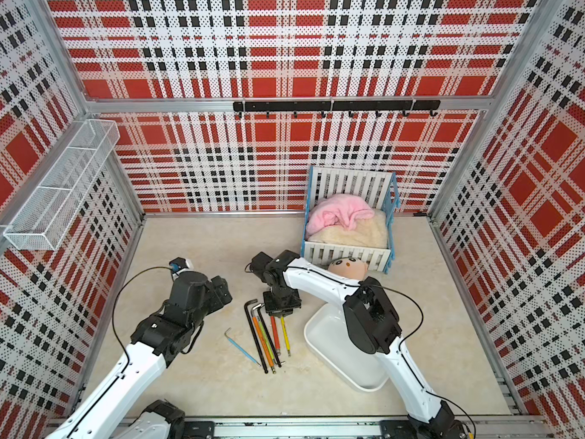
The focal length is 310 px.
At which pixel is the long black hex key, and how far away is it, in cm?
(246, 306), 97.1 cm
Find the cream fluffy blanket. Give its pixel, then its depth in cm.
(371, 230), 106.3 cm
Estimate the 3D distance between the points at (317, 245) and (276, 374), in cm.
40.9
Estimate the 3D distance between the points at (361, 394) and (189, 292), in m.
0.55
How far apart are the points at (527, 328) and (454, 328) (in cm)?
17.4
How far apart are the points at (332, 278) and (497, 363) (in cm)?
65.5
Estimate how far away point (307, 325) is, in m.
0.87
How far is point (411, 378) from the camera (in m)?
0.63
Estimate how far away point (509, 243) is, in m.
0.89
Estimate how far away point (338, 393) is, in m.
0.83
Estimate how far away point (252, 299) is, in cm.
99.3
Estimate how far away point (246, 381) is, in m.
0.84
